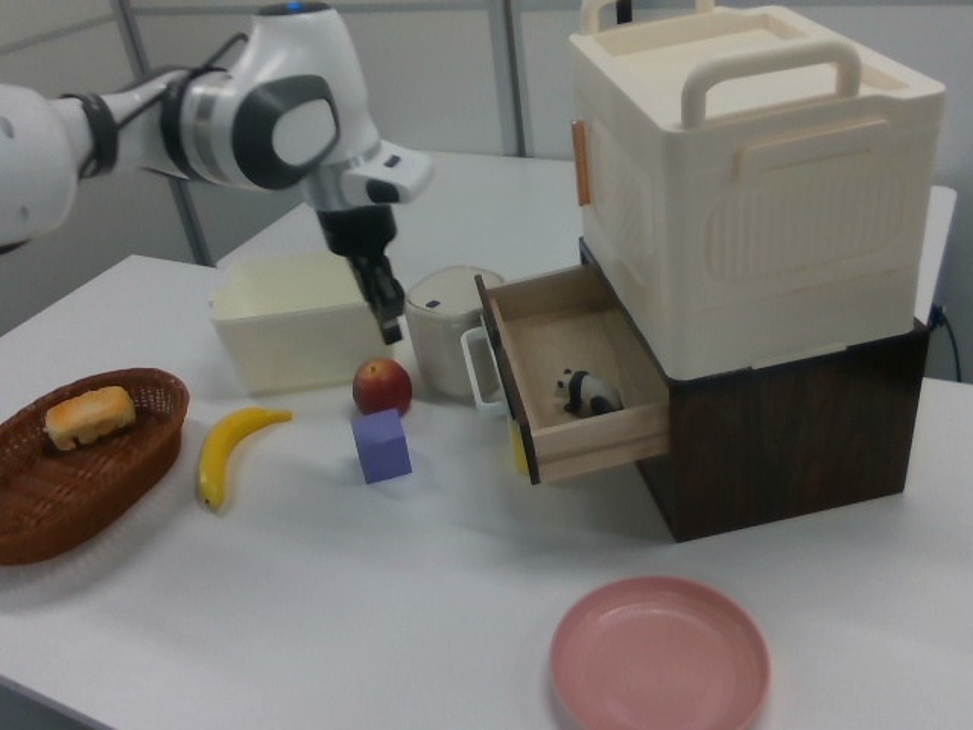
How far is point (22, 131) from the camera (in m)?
0.587
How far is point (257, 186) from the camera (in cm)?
78.2
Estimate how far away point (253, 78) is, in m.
0.761
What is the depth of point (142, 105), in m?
0.794
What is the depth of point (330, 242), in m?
0.917
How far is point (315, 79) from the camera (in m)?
0.792
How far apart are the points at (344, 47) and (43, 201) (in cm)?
31.7
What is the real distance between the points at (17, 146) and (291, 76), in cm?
25.7
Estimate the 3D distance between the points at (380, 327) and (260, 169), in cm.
27.2
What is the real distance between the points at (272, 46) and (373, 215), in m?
0.186
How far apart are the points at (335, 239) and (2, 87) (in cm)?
35.3
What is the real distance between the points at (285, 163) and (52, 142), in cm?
20.4
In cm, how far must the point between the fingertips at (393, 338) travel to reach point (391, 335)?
2.0
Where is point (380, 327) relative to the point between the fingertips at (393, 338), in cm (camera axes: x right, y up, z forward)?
-1.1, 1.1, -2.2
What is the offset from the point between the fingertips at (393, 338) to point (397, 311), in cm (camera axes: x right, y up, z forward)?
1.0, 2.7, -5.2
